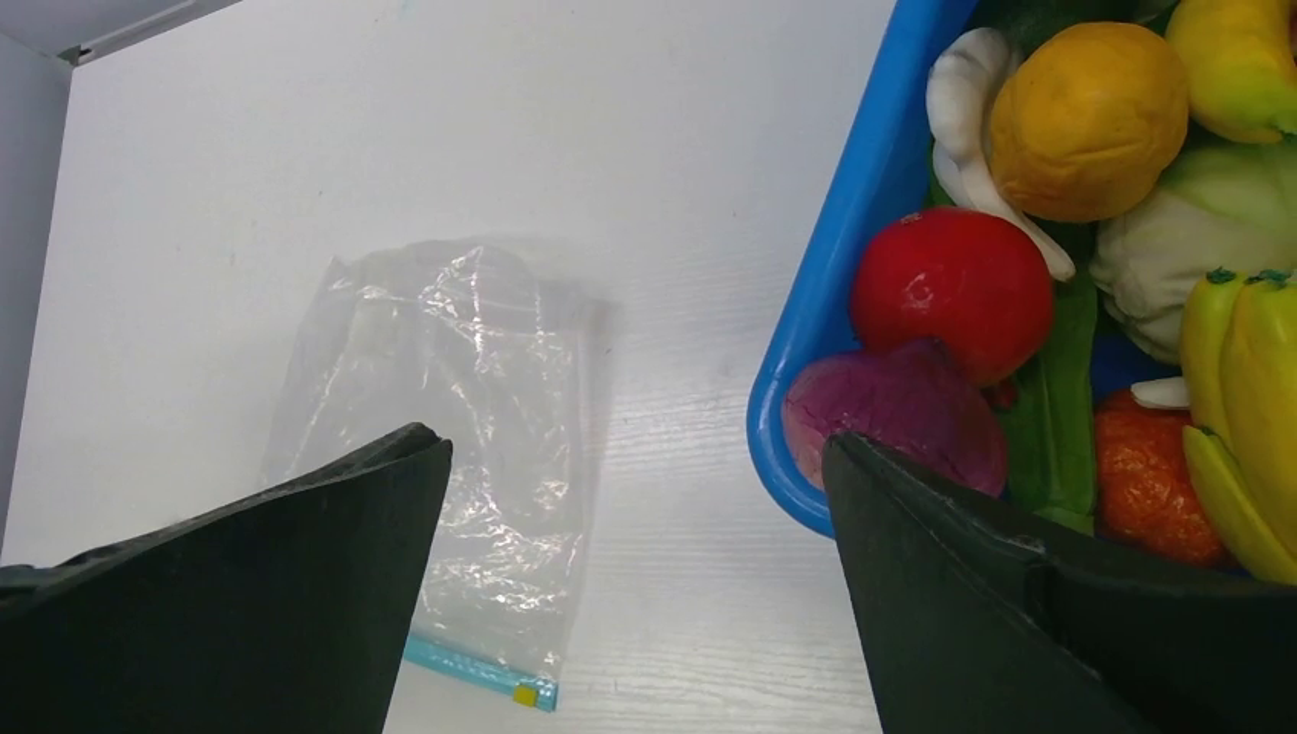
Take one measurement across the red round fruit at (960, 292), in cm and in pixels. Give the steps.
Actual size ≈ 7.1 cm
Edge pixels: (861, 260), (1051, 322)
Size in the image = √((1051 − 861)² + (322 − 260)²) = 200 px
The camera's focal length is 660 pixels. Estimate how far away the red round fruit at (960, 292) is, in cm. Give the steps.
Depth = focal length × actual size ÷ size in the image = 660 × 7.1 ÷ 200 = 23.4 cm
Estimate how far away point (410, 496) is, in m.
0.127
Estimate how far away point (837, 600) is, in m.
0.352
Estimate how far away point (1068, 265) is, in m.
0.259
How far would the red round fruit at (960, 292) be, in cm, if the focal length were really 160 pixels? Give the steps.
Depth = focal length × actual size ÷ size in the image = 160 × 7.1 ÷ 200 = 5.7 cm
